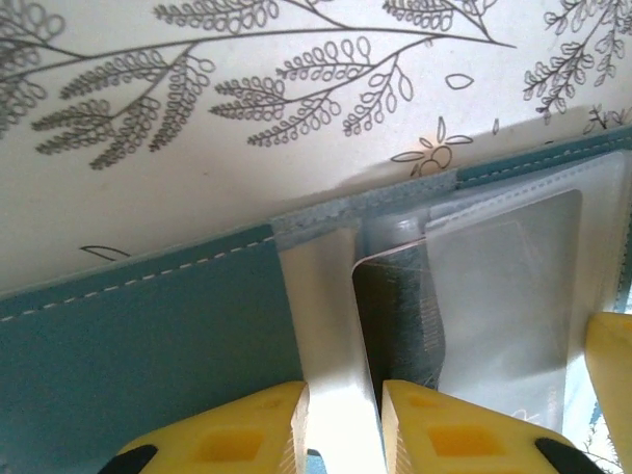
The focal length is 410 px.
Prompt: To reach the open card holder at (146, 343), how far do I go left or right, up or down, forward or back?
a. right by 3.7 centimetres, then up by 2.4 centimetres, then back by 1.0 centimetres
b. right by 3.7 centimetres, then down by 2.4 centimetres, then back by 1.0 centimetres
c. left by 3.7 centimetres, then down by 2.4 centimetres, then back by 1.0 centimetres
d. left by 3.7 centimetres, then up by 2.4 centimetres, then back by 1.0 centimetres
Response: d.

